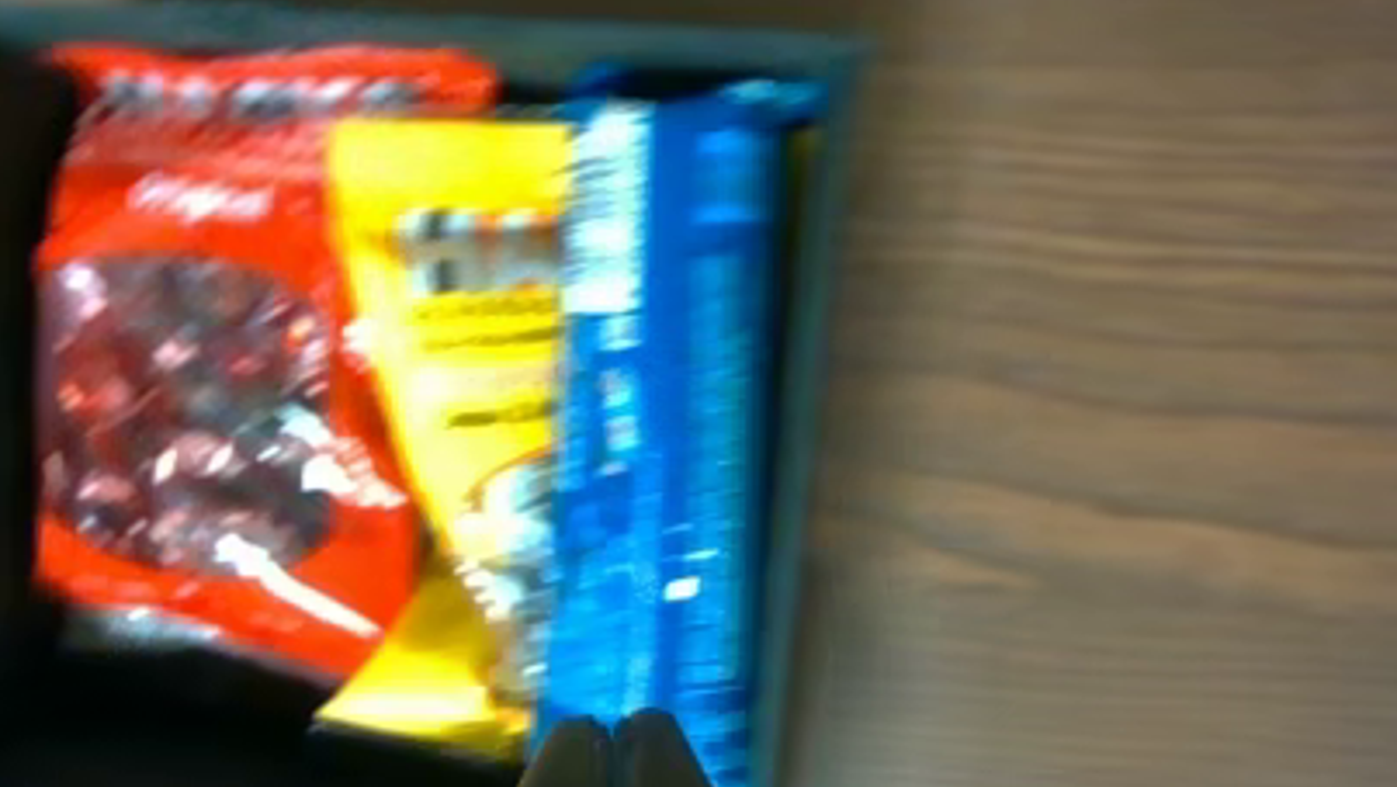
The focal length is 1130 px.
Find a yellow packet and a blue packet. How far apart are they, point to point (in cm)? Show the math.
Yellow packet: pixel (448, 185), depth ≈ 25.1 cm
Blue packet: pixel (681, 157), depth ≈ 21.7 cm
Offset across the image ≈ 4.9 cm
Depth offset = 25.1 - 21.7 = 3.4 cm
Straight-line distance = √(offset across the image² + depth offset²) = √(4.9² + 3.4²) = 6.0 cm
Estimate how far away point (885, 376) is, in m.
0.28
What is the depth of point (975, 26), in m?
0.27
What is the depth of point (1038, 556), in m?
0.28
